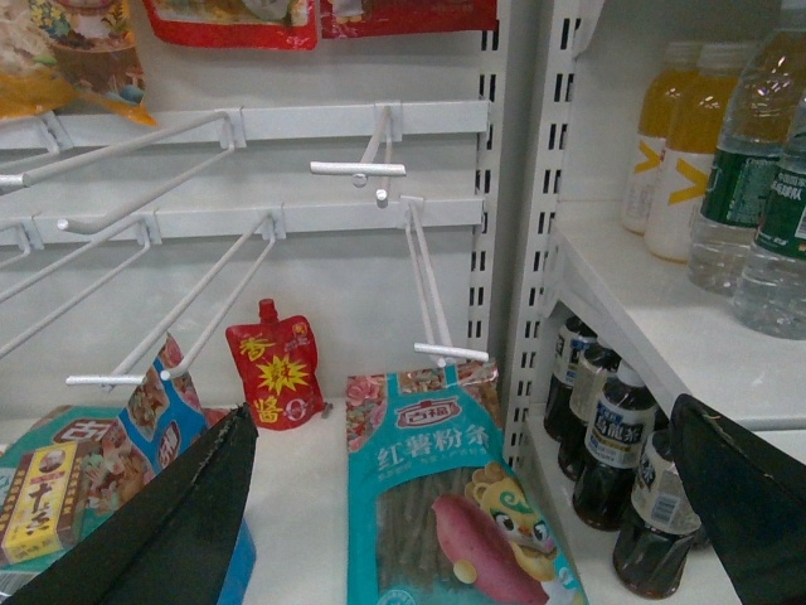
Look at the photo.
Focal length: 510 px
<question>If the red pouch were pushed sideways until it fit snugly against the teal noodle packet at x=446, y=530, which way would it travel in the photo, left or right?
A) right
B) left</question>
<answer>A</answer>
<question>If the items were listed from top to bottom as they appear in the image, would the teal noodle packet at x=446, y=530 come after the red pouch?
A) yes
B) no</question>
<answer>A</answer>
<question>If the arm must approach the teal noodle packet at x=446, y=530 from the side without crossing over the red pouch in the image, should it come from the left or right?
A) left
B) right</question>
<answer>B</answer>
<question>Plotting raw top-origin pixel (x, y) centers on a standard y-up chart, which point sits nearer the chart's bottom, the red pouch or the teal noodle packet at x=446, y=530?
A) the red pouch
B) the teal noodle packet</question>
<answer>A</answer>
